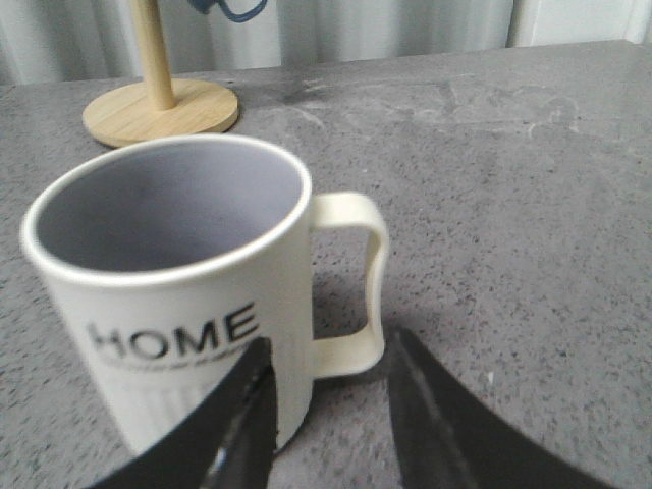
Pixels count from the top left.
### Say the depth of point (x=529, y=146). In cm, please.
About 38.1 cm from the camera.

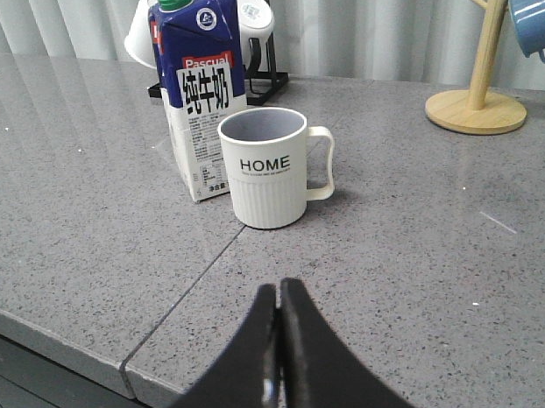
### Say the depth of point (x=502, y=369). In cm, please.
About 28.2 cm from the camera.

